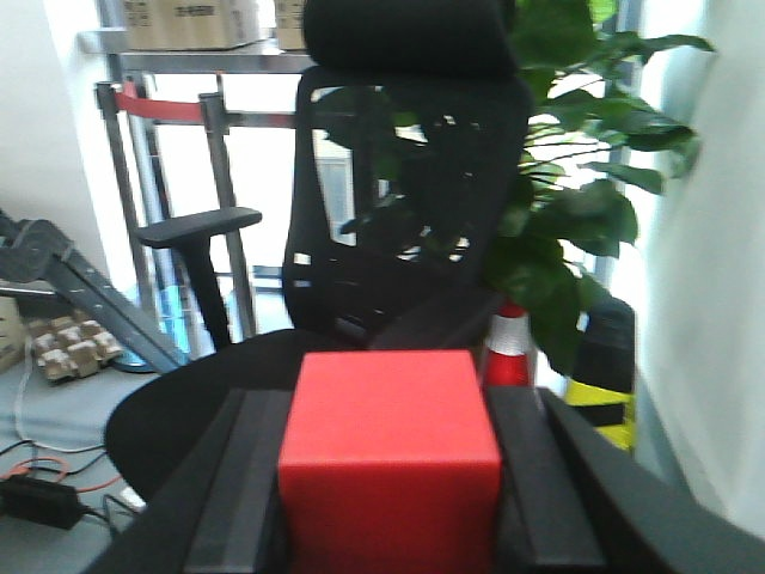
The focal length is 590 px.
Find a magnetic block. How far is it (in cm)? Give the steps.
Pixel: (389, 468)
Edges: (279, 462), (501, 462)
Size in pixels = 501 − 279 = 222 px
True size ≈ 3.0 cm
Depth = focal length × true size / size in pixels = 590 × 3.0 / 222 = 8.0 cm
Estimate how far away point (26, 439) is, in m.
1.556
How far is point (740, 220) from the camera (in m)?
1.024
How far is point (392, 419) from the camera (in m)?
0.087
